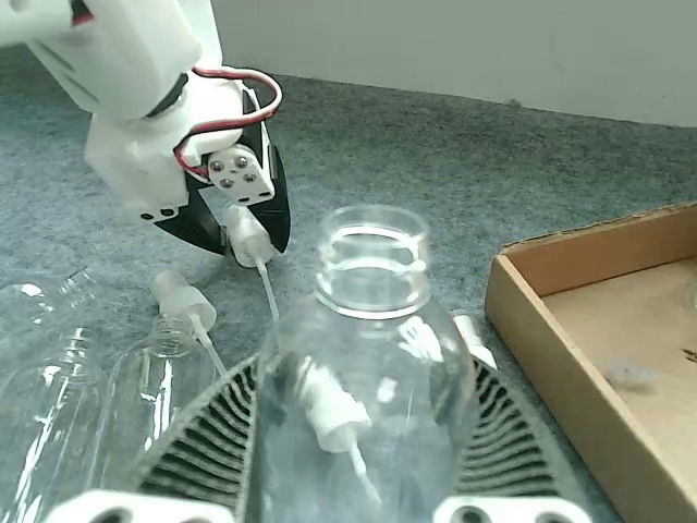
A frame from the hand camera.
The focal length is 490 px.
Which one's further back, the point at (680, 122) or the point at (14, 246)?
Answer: point at (680, 122)
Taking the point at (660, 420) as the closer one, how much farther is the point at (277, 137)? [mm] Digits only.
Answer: 171
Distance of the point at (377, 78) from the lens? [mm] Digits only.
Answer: 438
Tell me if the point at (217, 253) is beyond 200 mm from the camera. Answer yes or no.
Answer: yes
